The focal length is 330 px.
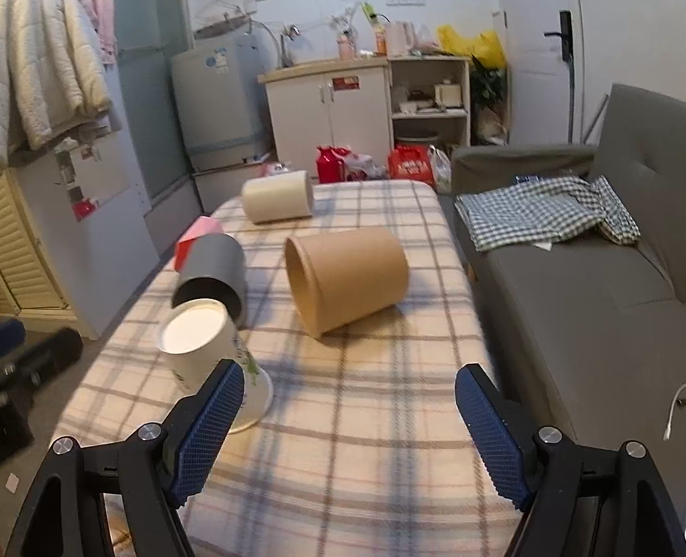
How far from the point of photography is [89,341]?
108.9 cm

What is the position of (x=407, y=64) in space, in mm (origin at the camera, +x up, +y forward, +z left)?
(1330, 1729, -394)

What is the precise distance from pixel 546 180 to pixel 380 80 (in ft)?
3.945

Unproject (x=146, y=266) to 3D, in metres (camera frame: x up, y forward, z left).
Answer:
(0.057, 1.470, 0.990)

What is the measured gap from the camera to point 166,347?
18.7 cm

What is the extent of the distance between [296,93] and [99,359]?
1.827 m

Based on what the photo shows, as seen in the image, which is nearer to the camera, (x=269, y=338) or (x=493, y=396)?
(x=493, y=396)

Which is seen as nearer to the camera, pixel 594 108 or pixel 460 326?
pixel 460 326

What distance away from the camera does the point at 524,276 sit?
25.16 inches

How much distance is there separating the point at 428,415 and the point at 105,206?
4.985 feet

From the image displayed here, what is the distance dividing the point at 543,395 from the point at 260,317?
17.89 inches

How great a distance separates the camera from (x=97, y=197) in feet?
3.648

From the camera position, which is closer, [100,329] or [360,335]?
[360,335]

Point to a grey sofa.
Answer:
[648, 265]

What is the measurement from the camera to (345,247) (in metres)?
0.263

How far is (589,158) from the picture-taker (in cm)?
86.5

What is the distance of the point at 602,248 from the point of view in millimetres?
675

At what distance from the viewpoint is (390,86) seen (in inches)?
64.98

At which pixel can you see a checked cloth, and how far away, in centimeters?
(551, 217), 74.6 centimeters
